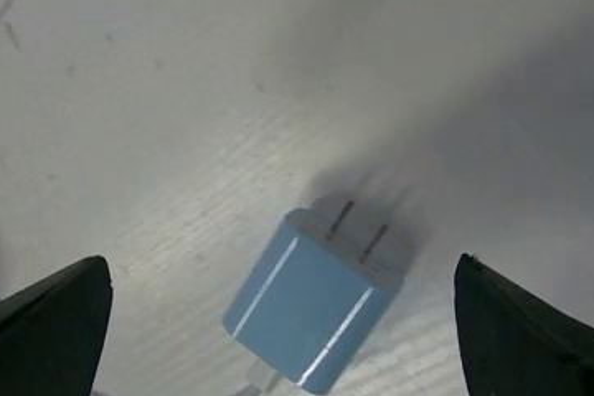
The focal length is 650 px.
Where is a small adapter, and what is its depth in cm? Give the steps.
Location: (315, 292)
Opposite edges: (266, 362), (352, 239)
Size in pixels = sqrt((352 - 266)**2 + (362 - 239)**2) = 150 px
Real size ~ 4.8 cm
Depth = focal length * real size / size in pixels = 650 * 4.8 / 150 = 20.8 cm
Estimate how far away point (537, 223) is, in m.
0.197
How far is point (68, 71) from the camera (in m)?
0.240
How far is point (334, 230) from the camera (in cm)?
21.7
